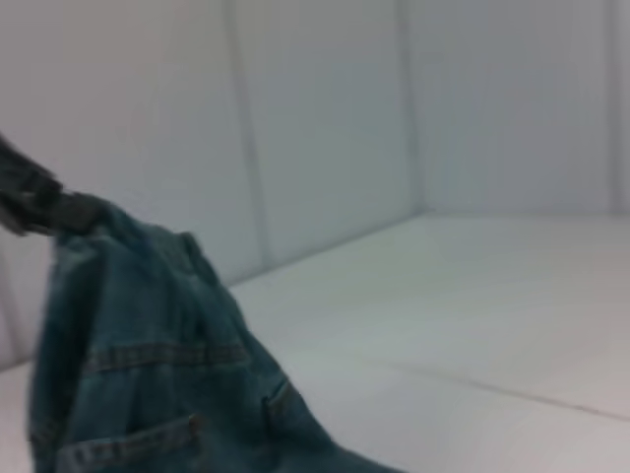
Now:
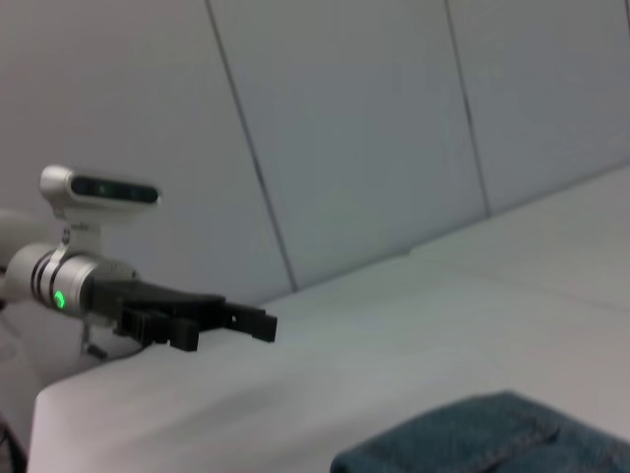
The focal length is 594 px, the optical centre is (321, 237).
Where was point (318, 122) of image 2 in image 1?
[73, 145]
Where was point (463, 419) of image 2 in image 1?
out of view
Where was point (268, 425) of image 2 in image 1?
out of view
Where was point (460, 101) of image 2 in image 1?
[247, 142]
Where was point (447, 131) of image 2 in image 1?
[233, 174]
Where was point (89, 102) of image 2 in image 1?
out of view
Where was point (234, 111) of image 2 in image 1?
out of view
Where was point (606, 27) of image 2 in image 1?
[390, 89]
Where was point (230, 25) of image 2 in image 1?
out of view
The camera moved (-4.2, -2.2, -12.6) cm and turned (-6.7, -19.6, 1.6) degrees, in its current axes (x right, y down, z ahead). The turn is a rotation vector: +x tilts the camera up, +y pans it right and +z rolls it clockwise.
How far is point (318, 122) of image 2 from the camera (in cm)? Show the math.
In image 1: (73, 145)
Lens distortion: small
With the camera's turn undone = (73, 145) rotated by (6.7, 19.6, -1.6) degrees = (283, 86)
Parallax in y = 86 - 122 = -36 px
Pixels from centre = 86 - 237 = -151 px
Depth = (focal length · move down - pixels from centre · move ahead) / parallax = (594 · (-2.2) - (-151) · (-12.6)) / (-36) = (-1306.8 - 1902.6) / (-36) = -3209.4 / (-36) = 89.2 cm
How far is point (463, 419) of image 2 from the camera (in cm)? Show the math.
In image 1: out of view, so can't triangulate
Depth by eye ≈ 48.5 cm
